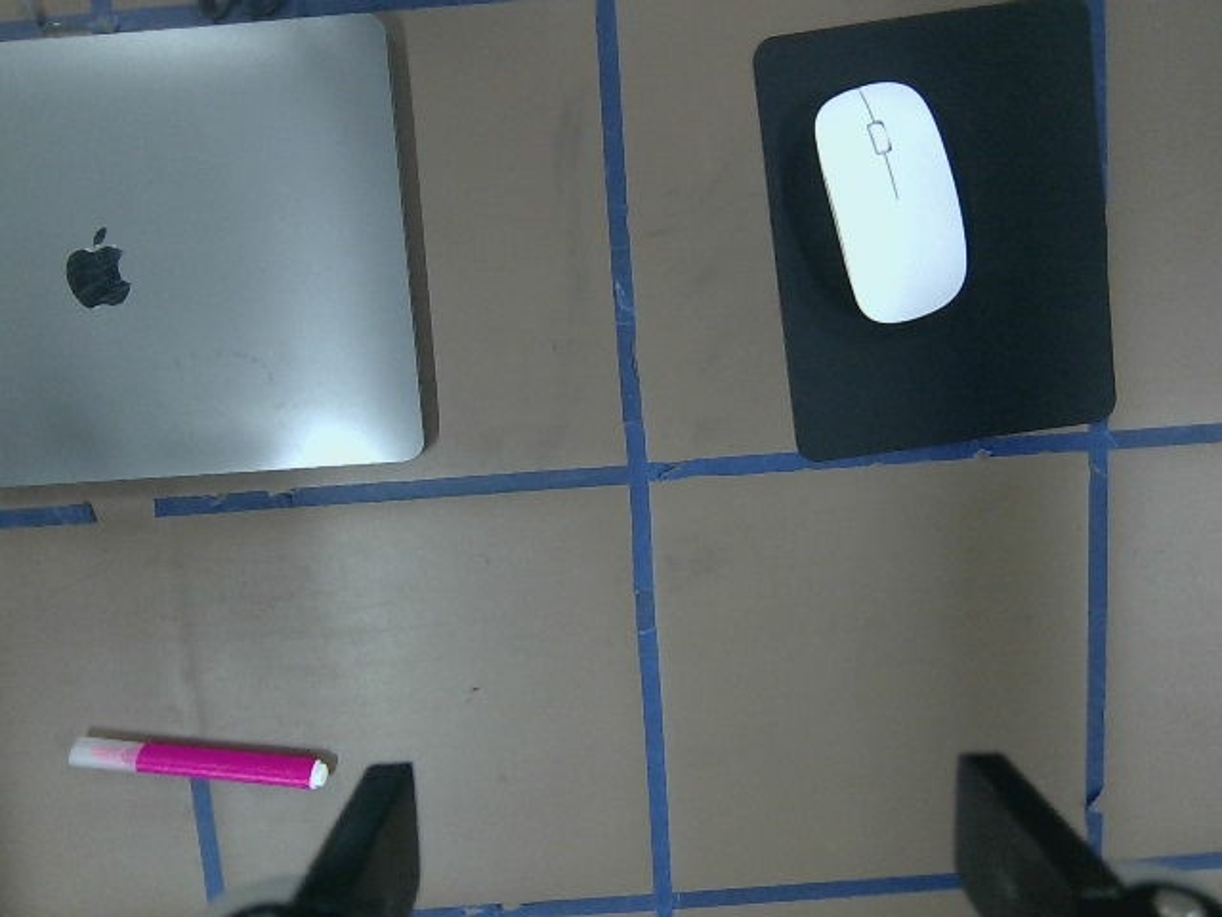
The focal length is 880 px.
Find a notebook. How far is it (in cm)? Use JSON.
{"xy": [193, 251], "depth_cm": 43.3}
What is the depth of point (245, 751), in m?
0.474
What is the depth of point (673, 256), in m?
0.441
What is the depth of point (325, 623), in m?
0.465
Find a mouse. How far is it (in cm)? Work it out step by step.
Position in the image: (888, 201)
Edge pixels: (865, 85), (923, 316)
Size in pixels = √((923 − 865)² + (316 − 85)²) = 238 px
Actual size ≈ 11.3 cm
Distance = focal length × actual size / size in pixels = 880 × 11.3 / 238 = 41.8 cm
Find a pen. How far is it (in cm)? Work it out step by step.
Position in the image: (201, 763)
Edge pixels: (69, 750), (328, 774)
Size in pixels = √((328 − 69)² + (774 − 750)²) = 260 px
Actual size ≈ 13.8 cm
Distance = focal length × actual size / size in pixels = 880 × 13.8 / 260 = 46.7 cm
